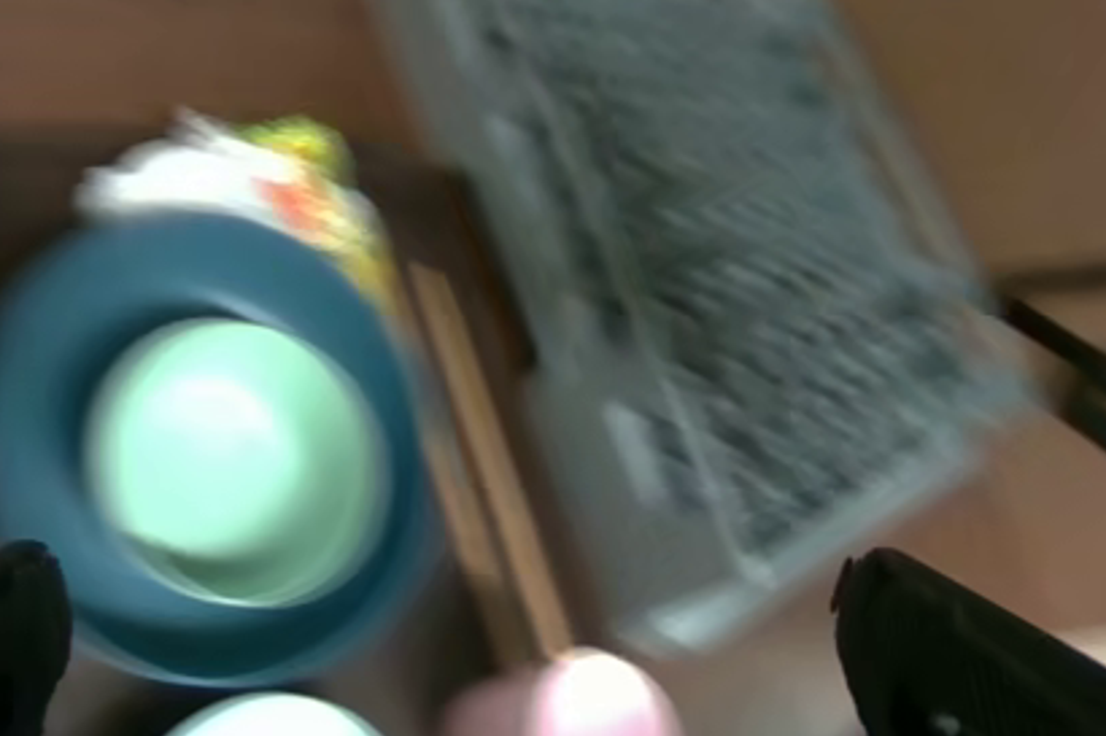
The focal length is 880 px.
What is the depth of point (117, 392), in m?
0.38
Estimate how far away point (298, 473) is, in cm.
41.0
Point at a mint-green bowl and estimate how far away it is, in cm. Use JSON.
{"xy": [238, 483], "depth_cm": 40.4}
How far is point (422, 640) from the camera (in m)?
0.43
